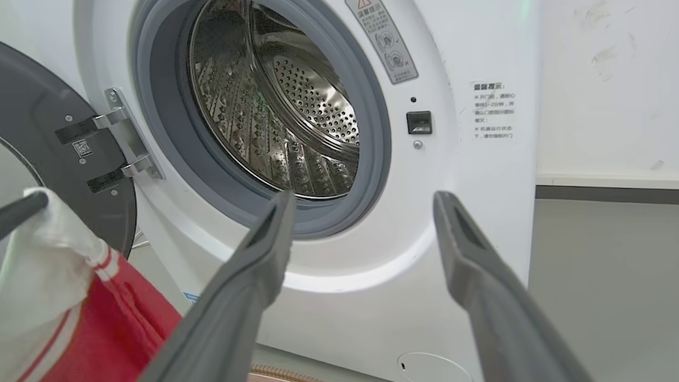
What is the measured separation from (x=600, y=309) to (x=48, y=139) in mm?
922

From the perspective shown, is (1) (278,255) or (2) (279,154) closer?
(1) (278,255)

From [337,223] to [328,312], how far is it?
17.2 centimetres

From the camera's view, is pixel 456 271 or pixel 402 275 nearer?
pixel 456 271

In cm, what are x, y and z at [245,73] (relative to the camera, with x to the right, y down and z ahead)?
(-21.0, -26.5, 78.0)

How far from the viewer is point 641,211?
0.795 metres

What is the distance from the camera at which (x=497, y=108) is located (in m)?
0.264

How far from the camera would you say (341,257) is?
476mm

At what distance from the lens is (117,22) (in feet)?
1.341

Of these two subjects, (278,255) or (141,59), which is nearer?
(278,255)

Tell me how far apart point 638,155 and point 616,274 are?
30.1 cm

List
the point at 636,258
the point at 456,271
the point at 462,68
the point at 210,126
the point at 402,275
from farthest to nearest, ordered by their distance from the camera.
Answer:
the point at 636,258, the point at 210,126, the point at 402,275, the point at 462,68, the point at 456,271

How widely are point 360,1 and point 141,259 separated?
1079mm

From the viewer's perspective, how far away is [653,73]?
0.660 meters

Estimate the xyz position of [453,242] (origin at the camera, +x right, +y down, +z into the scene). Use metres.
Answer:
(0.029, 0.013, 0.086)

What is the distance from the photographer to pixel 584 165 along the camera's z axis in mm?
830

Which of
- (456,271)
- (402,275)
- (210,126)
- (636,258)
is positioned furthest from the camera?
(636,258)

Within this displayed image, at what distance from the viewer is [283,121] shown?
0.835 m

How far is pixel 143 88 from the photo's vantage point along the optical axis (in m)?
0.449

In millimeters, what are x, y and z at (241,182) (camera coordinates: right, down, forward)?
(-158, -15, 567)

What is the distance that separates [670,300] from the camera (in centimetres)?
59.5

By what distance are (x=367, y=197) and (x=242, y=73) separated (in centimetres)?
52.8

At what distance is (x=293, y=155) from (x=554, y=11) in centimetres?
63.4
